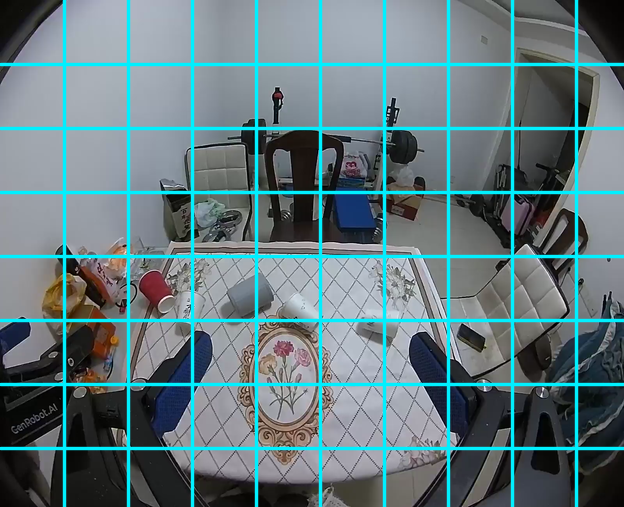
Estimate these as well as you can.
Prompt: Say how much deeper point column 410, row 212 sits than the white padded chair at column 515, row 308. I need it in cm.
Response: 140.2

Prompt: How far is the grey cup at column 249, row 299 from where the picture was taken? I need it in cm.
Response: 58.9

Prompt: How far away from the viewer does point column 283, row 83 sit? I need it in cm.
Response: 168.1

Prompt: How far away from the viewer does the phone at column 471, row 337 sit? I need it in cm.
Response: 91.0

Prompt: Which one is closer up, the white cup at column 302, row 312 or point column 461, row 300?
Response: white cup at column 302, row 312

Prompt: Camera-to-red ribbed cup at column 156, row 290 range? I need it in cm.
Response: 58.0

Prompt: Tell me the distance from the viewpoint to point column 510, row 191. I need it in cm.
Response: 205.0

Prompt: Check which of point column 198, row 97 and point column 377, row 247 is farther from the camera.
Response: point column 198, row 97

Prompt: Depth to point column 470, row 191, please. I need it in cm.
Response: 259.5

